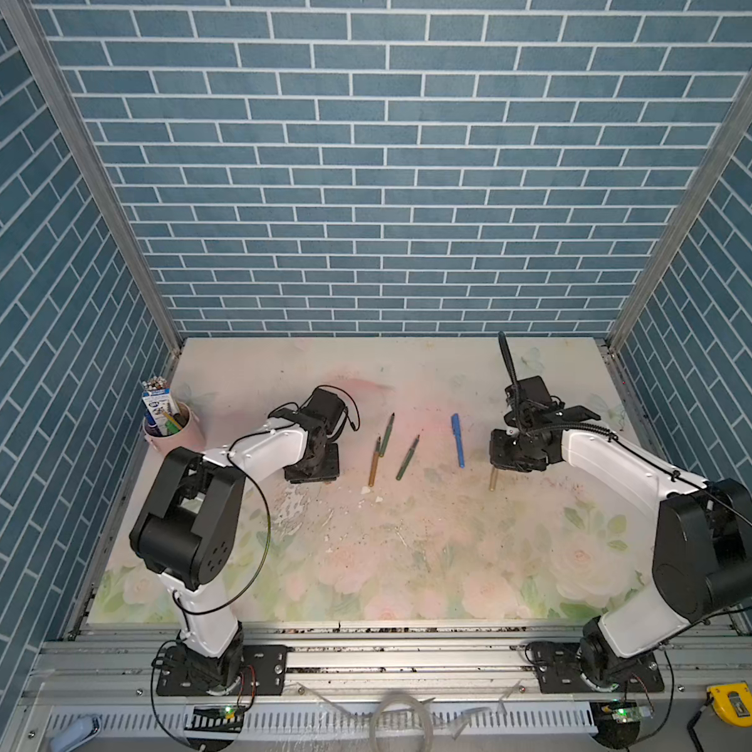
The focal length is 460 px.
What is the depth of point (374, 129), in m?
0.861
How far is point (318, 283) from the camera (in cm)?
112.8
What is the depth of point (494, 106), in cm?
82.2
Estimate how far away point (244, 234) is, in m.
1.023
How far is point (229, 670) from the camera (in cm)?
65.9
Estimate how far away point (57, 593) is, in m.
0.815
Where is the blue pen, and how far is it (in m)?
(457, 427), 1.056 m
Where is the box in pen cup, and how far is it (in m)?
(156, 391), 0.871 m
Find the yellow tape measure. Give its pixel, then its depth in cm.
(735, 703), 70.7 cm
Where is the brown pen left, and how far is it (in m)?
(376, 455), 1.005 m
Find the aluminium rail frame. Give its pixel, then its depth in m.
(351, 687), 0.744 m
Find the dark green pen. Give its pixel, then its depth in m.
(383, 447), 1.024 m
